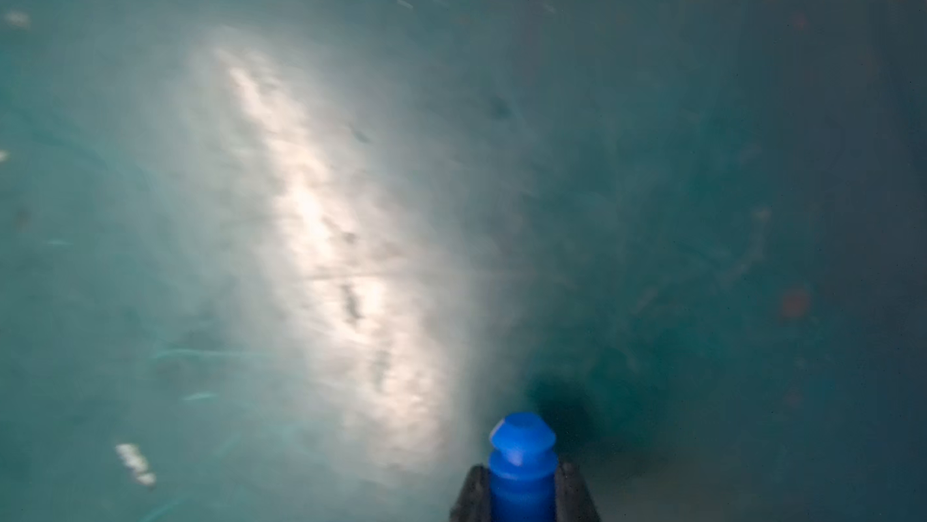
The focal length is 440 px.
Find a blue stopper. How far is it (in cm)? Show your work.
Pixel: (522, 458)
Opposite edges: (490, 483), (553, 483)
Apparent size = 553 - 490 = 63 px
Actual size ≈ 1.3 cm
Distance from the camera = focal length × actual size / apparent size = 440 × 1.3 / 63 = 9.1 cm
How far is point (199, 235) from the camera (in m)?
0.105
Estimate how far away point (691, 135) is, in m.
0.093
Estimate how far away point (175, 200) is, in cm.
10.5
